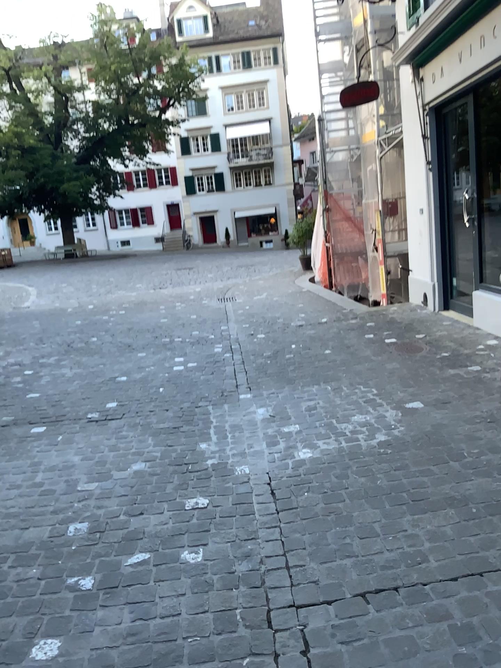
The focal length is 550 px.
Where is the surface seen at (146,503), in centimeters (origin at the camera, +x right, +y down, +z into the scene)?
(-51, 88, 276)

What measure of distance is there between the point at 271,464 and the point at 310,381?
4.92 feet

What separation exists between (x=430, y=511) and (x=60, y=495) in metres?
1.87

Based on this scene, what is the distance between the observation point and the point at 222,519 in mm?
2559

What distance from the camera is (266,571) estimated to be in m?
2.16

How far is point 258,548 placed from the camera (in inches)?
91.3

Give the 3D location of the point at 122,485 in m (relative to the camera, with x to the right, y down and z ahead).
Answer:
(-0.68, 0.86, 2.99)

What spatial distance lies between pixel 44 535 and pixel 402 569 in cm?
160

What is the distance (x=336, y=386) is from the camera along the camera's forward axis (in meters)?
4.29

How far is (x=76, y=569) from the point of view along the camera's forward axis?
2.27 m

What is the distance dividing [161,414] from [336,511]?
1870mm

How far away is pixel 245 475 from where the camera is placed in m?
3.00

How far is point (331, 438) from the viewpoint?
11.0 ft

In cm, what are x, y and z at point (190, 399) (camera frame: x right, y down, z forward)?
(-46, 57, 437)

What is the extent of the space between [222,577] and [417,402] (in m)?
2.04

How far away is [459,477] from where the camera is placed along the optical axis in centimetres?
265

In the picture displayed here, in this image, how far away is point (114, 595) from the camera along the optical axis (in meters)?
2.09
